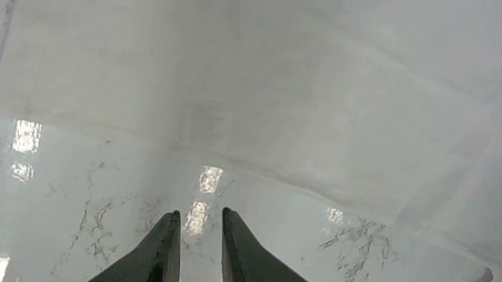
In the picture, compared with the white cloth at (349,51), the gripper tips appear lower.
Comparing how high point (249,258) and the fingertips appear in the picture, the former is lower.
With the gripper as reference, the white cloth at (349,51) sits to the right.
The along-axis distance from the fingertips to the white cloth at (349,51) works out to 15.0 cm.
